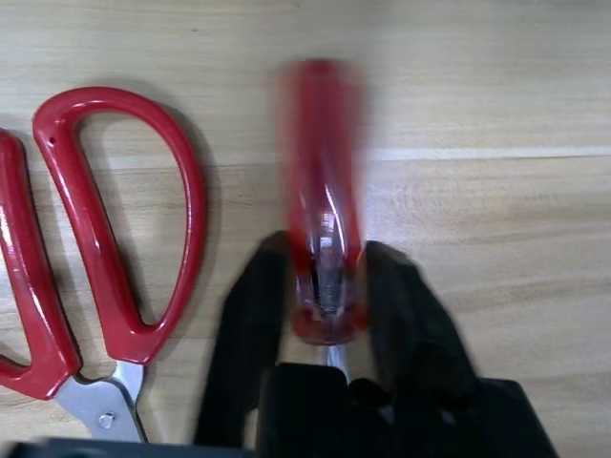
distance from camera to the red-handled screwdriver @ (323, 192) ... 0.103 metres
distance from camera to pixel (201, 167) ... 0.125 metres
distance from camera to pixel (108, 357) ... 0.118 metres
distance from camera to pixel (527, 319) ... 0.124 metres
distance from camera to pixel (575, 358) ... 0.123 metres
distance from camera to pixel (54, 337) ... 0.116 metres
